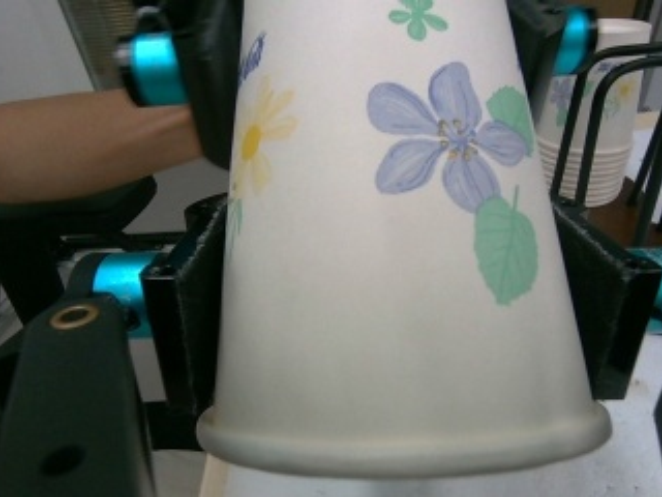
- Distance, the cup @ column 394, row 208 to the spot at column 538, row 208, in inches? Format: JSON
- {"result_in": 1.1}
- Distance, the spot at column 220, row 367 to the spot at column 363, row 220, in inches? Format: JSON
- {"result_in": 1.4}
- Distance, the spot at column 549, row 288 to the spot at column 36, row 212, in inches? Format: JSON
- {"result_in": 16.5}
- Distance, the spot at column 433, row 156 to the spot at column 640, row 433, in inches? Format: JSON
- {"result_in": 8.4}
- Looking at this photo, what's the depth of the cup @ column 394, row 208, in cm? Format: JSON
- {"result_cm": 6.9}
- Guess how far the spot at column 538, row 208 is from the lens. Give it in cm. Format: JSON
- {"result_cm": 7.6}
